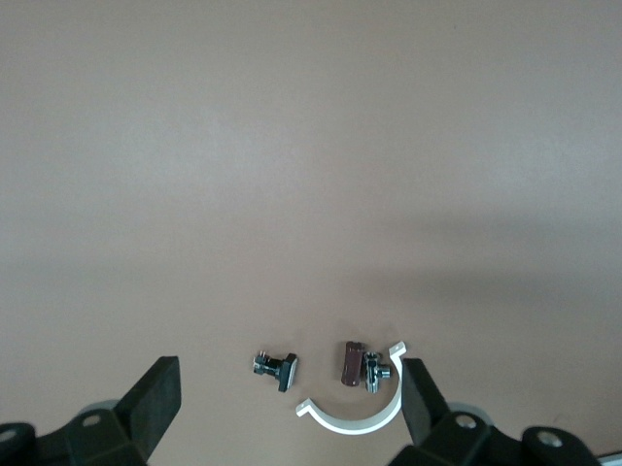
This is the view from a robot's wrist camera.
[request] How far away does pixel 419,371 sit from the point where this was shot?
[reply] 14 cm.
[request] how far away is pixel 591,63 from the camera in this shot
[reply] 51 cm.
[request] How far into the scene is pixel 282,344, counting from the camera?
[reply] 59 cm.
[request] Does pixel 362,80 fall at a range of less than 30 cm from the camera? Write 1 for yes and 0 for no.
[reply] 0
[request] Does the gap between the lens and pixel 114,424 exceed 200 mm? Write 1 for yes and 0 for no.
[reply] 0
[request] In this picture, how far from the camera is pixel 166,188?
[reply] 56 cm.
